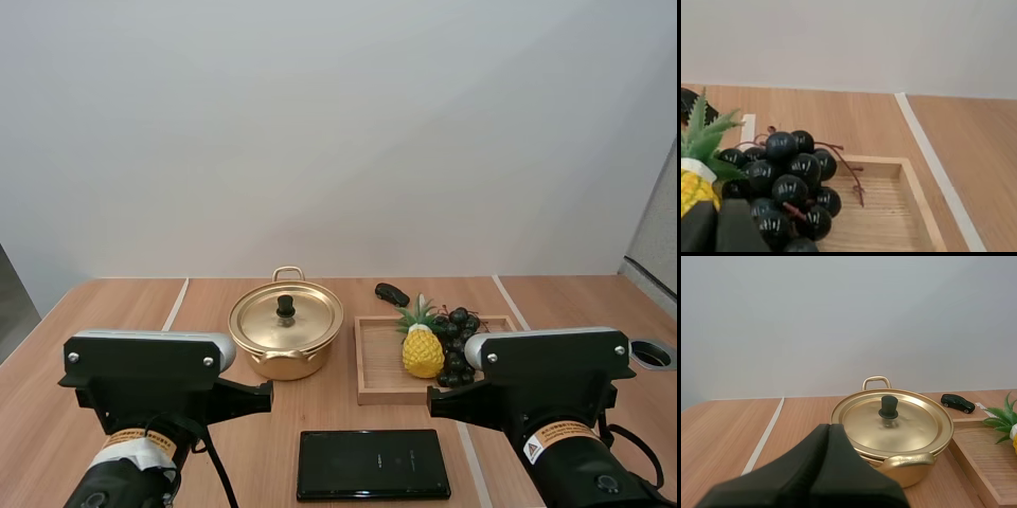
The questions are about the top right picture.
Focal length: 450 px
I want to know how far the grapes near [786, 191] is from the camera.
approx. 26.2 centimeters
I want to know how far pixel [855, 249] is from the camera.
approx. 30.8 centimeters
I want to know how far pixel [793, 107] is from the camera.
approx. 46.6 centimeters
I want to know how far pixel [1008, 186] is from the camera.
approx. 40.7 centimeters
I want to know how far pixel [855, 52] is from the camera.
approx. 49.1 centimeters
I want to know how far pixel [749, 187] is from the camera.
approx. 29.1 centimeters
